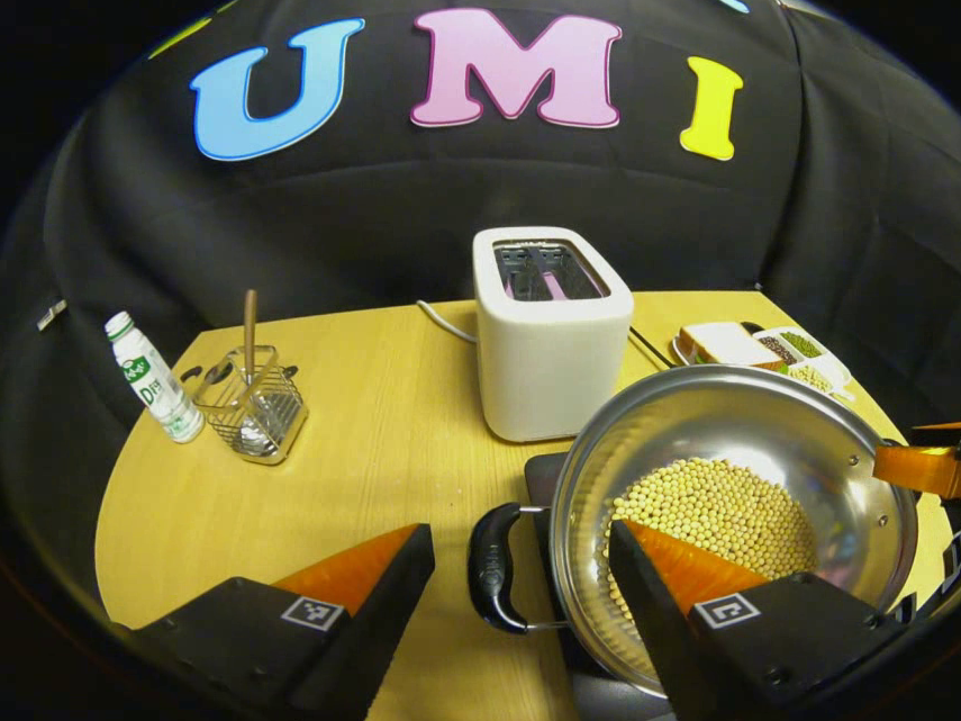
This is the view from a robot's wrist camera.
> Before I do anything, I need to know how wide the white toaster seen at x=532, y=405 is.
11.5 cm
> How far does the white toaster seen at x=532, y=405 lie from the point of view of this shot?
31.2 cm
